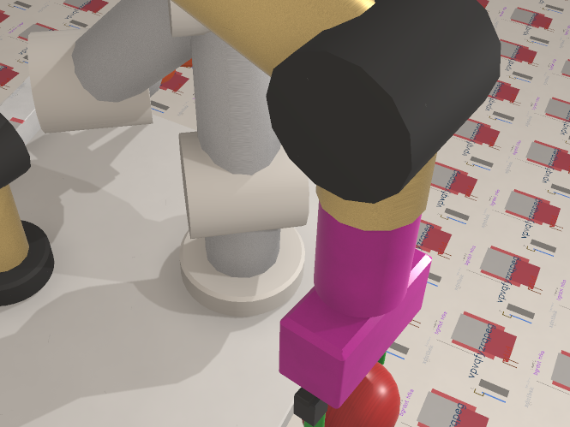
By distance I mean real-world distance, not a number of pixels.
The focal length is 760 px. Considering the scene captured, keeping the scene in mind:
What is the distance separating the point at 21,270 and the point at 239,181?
282 millimetres

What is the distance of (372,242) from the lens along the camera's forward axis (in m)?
0.406

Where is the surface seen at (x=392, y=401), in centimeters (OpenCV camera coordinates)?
(7.6, 13.4, 53.7)

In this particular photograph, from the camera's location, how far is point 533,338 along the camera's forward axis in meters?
1.726

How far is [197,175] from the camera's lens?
728 mm

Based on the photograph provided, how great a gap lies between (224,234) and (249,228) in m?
0.035

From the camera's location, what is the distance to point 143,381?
78.8 centimetres

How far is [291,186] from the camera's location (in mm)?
744

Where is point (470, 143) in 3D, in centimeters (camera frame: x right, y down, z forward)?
(53.5, -20.3, 218.3)

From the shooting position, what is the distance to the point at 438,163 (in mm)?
2117

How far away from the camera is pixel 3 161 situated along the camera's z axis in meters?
0.739

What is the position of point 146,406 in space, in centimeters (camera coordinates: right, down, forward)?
(-14.0, 19.6, 76.8)

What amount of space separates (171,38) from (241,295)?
0.289 m

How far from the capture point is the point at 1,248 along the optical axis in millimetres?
810

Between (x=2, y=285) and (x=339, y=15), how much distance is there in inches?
23.71

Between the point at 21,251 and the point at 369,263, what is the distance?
0.539m

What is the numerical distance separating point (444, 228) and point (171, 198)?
3.708 ft

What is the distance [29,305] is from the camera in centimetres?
84.8
